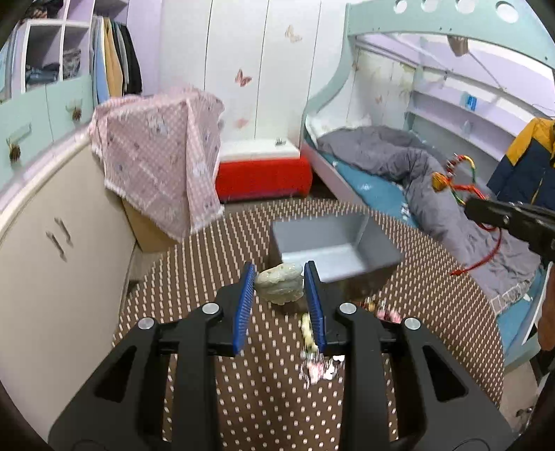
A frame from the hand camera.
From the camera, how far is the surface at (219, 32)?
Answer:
983 mm
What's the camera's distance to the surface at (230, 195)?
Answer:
1464 mm
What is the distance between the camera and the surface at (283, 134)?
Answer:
1628 mm
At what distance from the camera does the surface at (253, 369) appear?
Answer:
184 mm
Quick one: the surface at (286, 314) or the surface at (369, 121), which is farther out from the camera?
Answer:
The surface at (369, 121)
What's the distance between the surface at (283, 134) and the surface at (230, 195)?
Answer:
662 mm
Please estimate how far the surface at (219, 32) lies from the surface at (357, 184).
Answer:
1350 mm
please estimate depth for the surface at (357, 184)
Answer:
1083 mm
